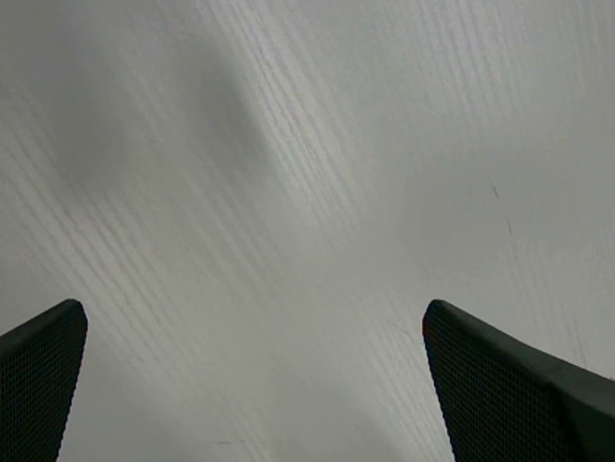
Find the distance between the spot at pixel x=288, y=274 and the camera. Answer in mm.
242 mm
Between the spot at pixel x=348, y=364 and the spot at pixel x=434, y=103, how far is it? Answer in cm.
12.2 cm
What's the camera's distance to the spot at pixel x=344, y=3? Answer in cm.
20.8 cm
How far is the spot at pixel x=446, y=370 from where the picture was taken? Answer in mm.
141 mm
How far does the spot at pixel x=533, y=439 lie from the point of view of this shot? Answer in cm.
9.6 cm
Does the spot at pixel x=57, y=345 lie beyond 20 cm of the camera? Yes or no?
no
